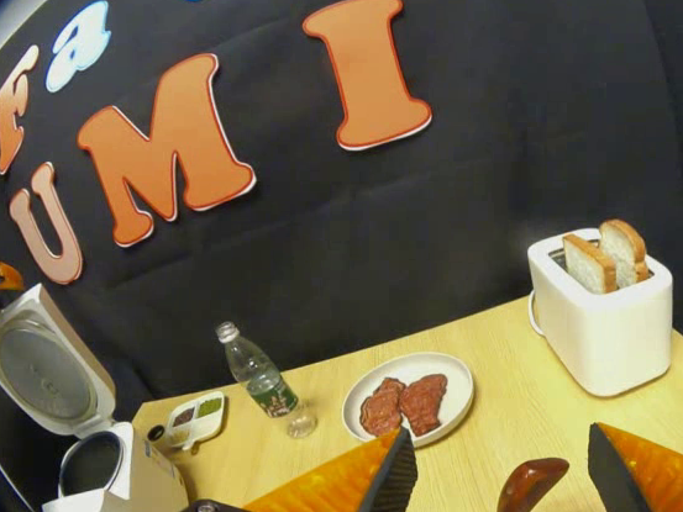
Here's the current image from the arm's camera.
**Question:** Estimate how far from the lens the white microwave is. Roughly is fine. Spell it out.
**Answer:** Not in frame.

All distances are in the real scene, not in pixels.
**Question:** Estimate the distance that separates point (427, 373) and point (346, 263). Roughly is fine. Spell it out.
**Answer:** Twenty-six centimetres.

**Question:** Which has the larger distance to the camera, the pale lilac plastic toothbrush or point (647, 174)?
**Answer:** Pale lilac plastic toothbrush not visible.

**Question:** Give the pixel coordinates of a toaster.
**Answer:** (602, 312)

